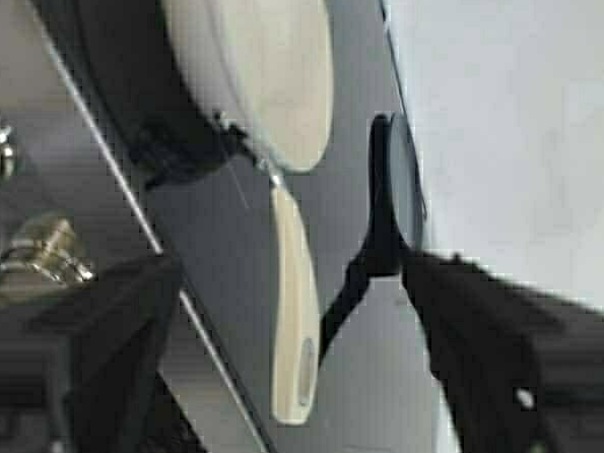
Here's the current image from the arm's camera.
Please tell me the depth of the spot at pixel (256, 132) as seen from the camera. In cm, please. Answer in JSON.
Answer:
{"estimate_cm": 31.9}
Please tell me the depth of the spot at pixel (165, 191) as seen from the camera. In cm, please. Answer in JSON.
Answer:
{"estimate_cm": 29.6}
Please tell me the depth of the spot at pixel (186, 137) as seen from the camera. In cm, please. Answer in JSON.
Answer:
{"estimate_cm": 32.5}
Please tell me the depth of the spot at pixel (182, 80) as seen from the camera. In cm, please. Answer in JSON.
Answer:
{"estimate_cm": 33.6}
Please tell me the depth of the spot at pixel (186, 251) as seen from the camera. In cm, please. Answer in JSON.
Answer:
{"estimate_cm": 30.0}
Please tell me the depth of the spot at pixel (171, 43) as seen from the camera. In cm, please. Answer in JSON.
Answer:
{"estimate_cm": 32.5}
